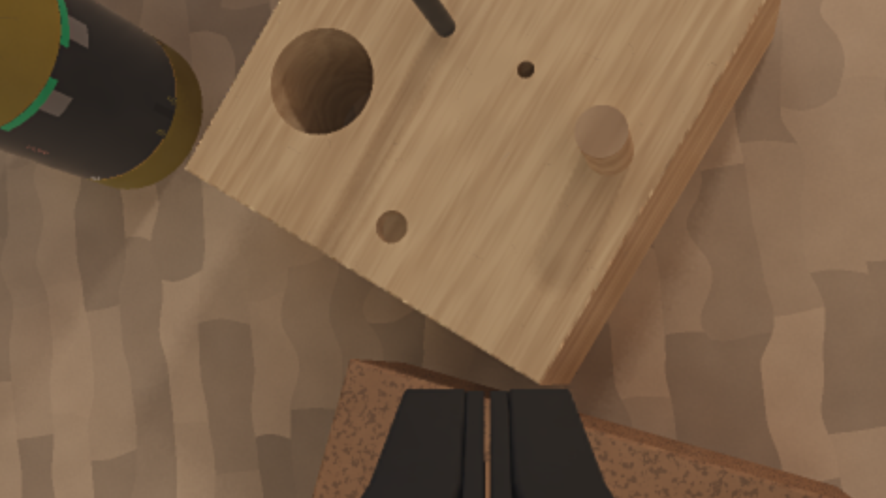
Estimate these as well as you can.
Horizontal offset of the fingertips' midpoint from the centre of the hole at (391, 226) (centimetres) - 6.0 cm
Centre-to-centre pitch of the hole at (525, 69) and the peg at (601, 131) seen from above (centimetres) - 2.7 cm
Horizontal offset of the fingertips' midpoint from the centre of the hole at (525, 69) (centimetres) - 7.7 cm
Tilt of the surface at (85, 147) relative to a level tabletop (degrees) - 90°
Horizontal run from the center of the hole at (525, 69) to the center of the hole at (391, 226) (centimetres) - 4.6 cm
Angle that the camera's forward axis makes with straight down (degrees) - 16°
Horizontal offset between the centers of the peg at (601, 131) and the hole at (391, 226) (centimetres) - 5.1 cm
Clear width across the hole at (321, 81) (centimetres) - 2.5 cm
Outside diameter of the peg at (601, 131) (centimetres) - 1.1 cm
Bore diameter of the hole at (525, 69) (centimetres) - 0.4 cm
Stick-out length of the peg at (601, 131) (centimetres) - 1.8 cm
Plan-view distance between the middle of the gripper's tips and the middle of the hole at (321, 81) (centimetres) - 9.8 cm
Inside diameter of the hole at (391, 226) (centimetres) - 0.8 cm
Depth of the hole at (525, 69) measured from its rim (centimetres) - 0.7 cm
